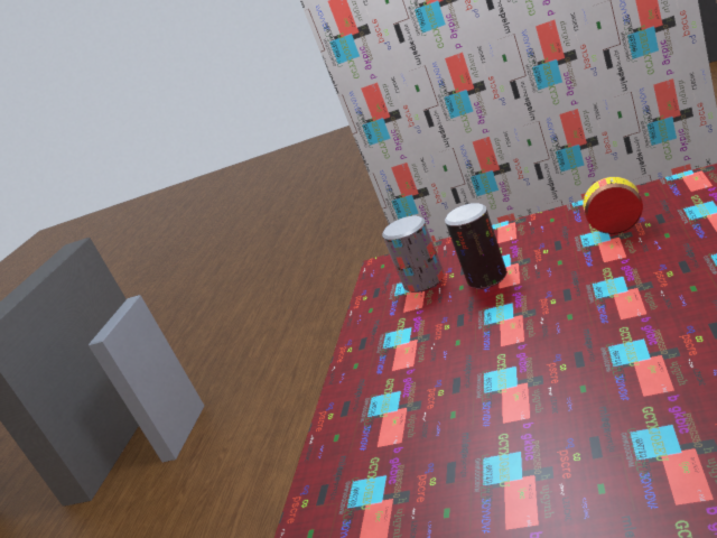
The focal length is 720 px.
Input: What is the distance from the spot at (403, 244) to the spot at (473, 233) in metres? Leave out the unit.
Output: 0.13
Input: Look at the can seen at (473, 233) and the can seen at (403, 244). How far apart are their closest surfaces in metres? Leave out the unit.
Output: 0.05
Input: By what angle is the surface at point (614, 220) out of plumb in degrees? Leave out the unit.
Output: 0
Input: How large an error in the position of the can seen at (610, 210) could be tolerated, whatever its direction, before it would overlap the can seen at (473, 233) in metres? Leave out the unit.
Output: 0.14
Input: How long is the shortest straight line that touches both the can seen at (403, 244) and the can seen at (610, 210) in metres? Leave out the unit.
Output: 0.24
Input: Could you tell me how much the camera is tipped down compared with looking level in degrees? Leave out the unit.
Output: 23
